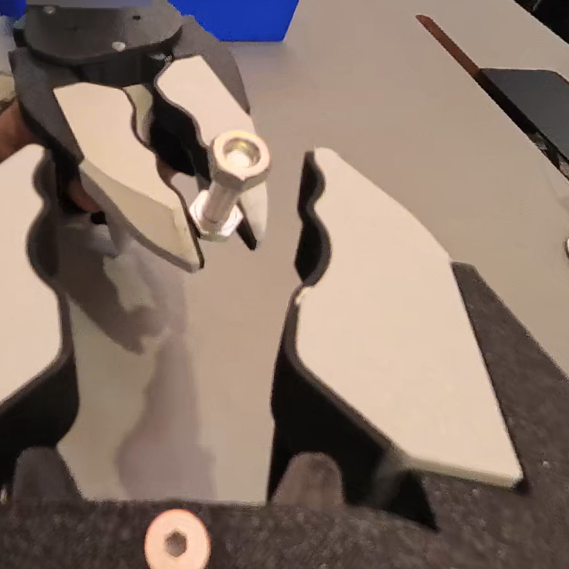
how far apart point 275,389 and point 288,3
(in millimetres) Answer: 487mm
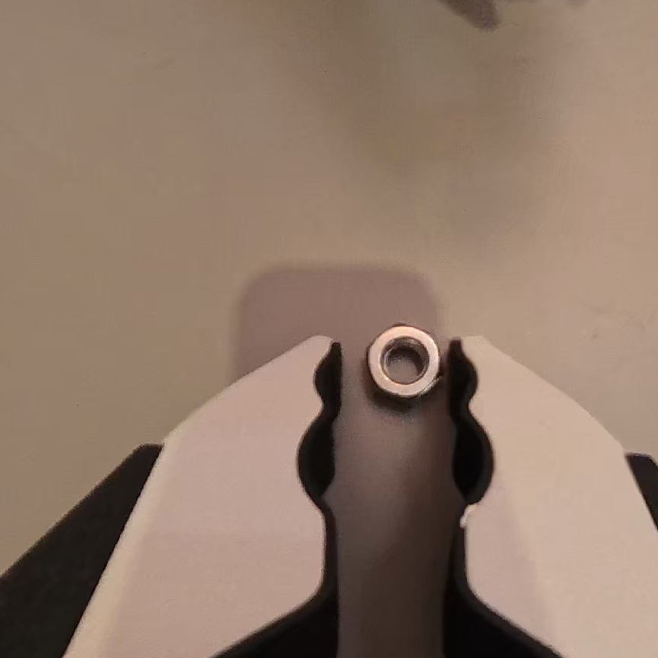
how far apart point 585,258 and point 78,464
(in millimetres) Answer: 132mm
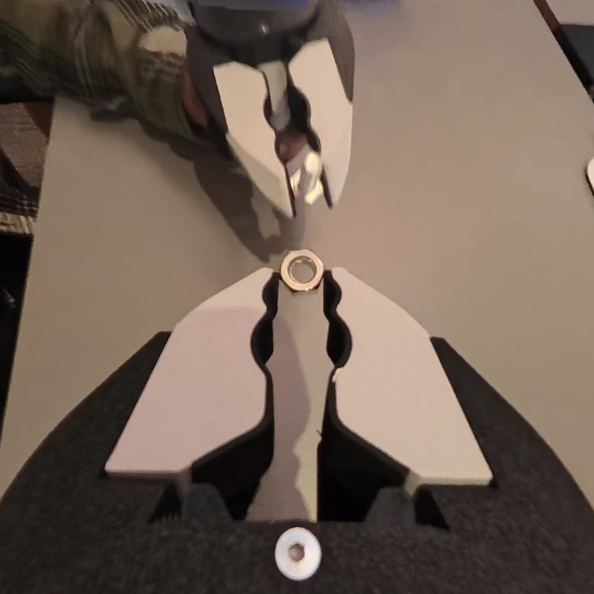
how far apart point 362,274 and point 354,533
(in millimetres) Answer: 267mm
